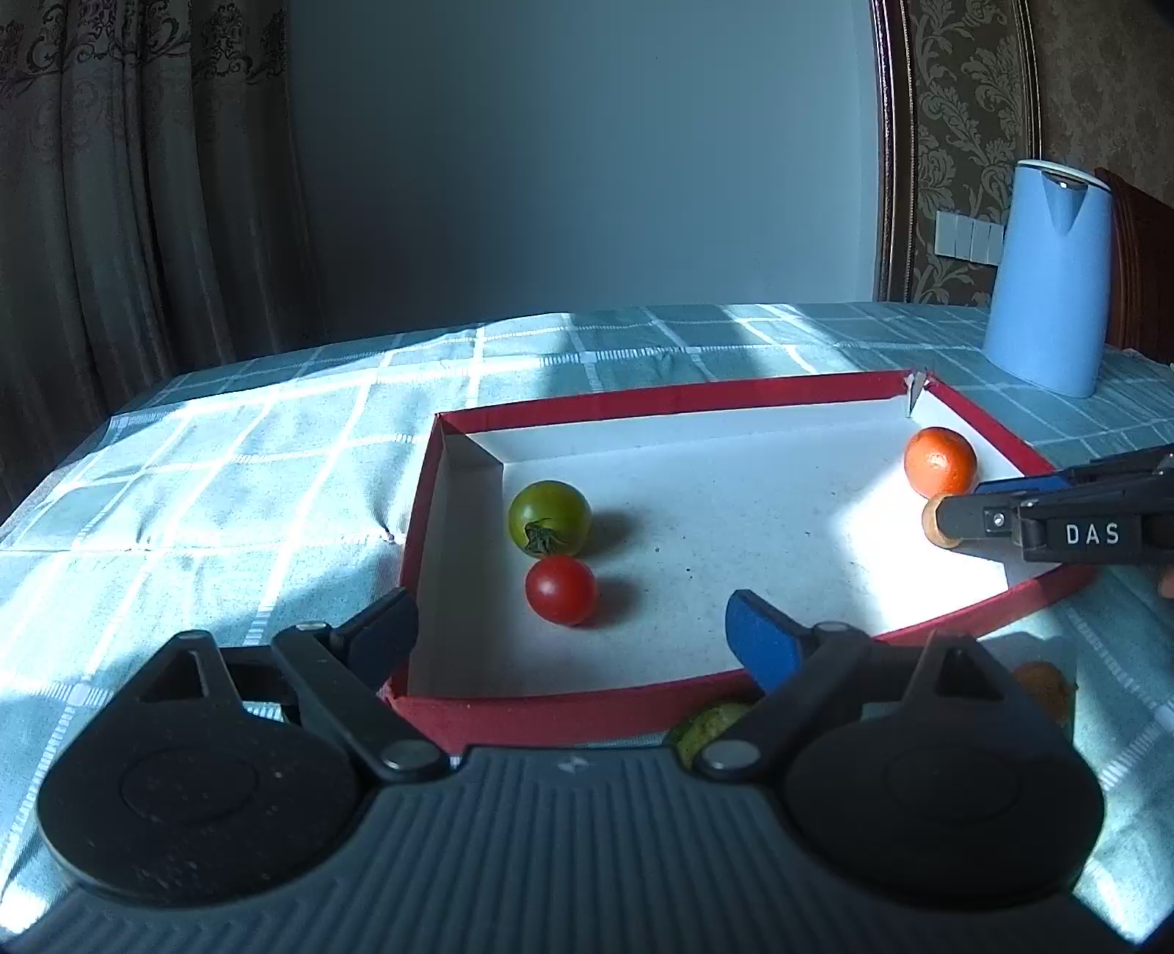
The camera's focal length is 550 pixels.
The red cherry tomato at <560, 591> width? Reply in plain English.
I'd say 27 millimeters.
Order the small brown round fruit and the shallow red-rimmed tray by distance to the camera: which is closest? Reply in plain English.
The small brown round fruit is closer.
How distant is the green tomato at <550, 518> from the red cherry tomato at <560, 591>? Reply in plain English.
My estimate is 35 millimeters.
